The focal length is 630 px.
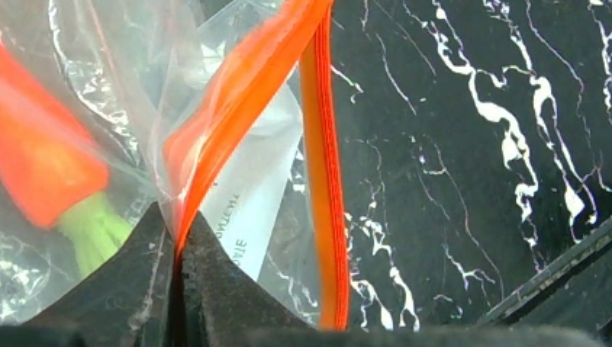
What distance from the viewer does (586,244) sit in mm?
454

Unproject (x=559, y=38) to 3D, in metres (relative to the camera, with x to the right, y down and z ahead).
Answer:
(0.167, -0.092, 0.456)

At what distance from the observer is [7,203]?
270mm

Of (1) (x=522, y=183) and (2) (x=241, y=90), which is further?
(1) (x=522, y=183)

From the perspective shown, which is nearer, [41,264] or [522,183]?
[41,264]

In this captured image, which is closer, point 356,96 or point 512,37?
point 356,96

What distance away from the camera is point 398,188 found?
38.3cm

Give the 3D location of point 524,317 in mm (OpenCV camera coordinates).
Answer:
(132, 88, 423)

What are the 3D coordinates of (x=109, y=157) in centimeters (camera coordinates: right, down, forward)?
(-8.8, -0.7, 27.2)

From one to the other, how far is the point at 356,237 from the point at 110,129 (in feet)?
0.509

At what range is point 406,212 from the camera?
38.5cm

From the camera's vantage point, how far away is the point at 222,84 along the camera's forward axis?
0.445ft

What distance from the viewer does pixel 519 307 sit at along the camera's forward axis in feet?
1.388

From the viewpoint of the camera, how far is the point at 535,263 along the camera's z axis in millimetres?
432

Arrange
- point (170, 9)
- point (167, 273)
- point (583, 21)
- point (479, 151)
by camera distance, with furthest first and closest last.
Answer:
point (583, 21)
point (479, 151)
point (170, 9)
point (167, 273)

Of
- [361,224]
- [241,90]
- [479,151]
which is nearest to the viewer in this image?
[241,90]

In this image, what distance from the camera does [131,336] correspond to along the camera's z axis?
0.073 m

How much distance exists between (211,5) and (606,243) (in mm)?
312

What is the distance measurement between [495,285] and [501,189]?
2.33 inches

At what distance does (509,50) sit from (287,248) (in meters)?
0.206

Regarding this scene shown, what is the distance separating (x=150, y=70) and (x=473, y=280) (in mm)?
232

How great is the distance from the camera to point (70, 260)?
0.277 metres

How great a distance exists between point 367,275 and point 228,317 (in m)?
0.291
